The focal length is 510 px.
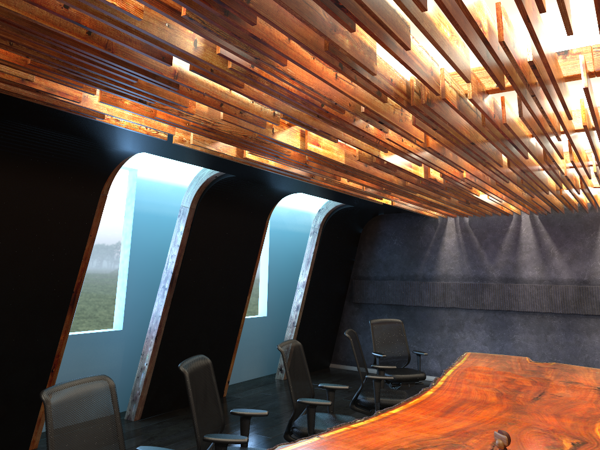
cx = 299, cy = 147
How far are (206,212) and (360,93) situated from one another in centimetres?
418

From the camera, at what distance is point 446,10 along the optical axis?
2.12 meters

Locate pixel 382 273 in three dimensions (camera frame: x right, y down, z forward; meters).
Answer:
(1.66, 2.51, 10.28)

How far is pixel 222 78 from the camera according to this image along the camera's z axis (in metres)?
2.92

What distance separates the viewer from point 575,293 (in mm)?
8400

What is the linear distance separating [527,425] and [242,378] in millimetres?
6216

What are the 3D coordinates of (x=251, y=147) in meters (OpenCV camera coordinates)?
(-0.43, 0.00, 4.54)

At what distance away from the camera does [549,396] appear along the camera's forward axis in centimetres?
461

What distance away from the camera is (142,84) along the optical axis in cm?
312

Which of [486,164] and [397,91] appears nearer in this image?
[397,91]

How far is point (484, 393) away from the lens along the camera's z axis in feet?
15.3

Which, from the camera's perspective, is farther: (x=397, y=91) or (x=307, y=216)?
(x=307, y=216)

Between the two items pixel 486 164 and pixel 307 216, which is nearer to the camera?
pixel 486 164

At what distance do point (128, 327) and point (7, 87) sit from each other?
4.87 meters

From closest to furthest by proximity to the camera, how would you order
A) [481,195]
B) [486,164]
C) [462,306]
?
[486,164] < [481,195] < [462,306]

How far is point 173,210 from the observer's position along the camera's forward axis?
8.03 metres

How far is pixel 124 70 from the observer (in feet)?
9.30

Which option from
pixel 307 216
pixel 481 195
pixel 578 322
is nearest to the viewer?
pixel 481 195

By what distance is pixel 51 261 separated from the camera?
17.1 feet

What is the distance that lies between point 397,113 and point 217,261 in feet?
14.3

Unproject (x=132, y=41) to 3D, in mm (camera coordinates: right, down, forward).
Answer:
(-837, -529, 2561)

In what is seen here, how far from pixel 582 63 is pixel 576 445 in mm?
2400

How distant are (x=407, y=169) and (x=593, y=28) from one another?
2.26 m
